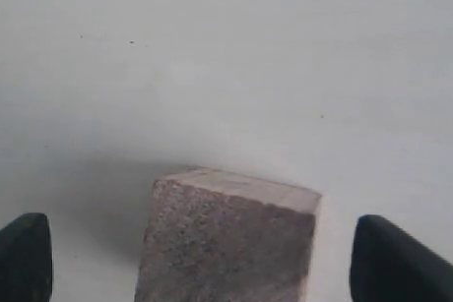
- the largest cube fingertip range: 3 centimeters
